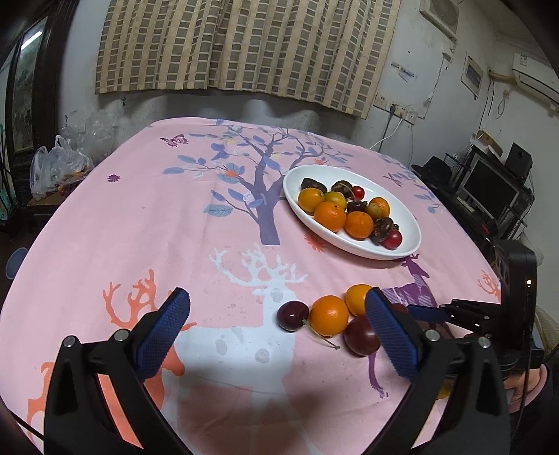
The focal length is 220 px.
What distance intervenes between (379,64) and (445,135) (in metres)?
0.798

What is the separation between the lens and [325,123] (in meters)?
1.037

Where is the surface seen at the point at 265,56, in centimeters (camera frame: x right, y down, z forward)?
(-5.3, -79.7, 75.4)

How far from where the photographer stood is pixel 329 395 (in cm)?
14.1

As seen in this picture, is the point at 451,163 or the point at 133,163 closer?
the point at 133,163

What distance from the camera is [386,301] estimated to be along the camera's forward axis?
0.299 ft

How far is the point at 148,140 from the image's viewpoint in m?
0.409

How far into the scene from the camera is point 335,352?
0.176 metres

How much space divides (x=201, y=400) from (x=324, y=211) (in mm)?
258

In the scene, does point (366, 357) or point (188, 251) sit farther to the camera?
point (188, 251)

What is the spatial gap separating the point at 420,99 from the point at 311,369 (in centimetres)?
148.3

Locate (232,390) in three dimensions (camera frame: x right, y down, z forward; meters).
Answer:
(-0.035, 0.126, 0.132)

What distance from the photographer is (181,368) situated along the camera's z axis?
5.30 inches

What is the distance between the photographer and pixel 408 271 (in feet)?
0.916

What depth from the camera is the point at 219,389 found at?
0.131 m

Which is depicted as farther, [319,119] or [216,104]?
[319,119]

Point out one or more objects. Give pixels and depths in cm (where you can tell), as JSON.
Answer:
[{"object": "white plate", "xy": [401, 206], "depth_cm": 38.0}, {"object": "stem", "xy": [321, 336], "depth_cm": 17.9}, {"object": "computer monitor", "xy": [489, 189]}, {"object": "pink cloth", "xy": [174, 217], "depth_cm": 25.9}]

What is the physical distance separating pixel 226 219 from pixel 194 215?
0.045 m
